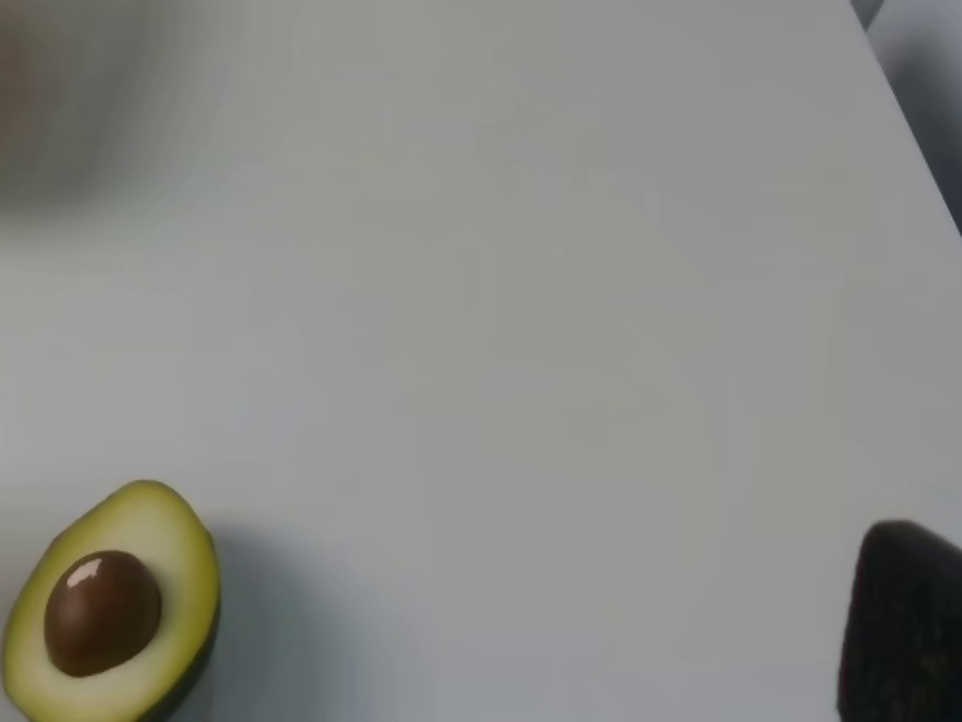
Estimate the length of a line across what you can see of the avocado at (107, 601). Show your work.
Physical size ≈ 6.2 cm
Opposite edges: (18, 601), (217, 601)
Apparent size = 217 − 18 = 199 px
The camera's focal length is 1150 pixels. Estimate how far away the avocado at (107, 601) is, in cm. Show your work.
Distance from the camera = focal length × physical size ÷ apparent size = 1150 × 6.2 ÷ 199 = 35.8 cm
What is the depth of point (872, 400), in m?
0.46
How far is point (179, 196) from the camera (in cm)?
51.3
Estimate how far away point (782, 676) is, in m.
0.39
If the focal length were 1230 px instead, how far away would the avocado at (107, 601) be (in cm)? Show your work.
Distance from the camera = focal length × physical size ÷ apparent size = 1230 × 6.2 ÷ 199 = 38.3 cm
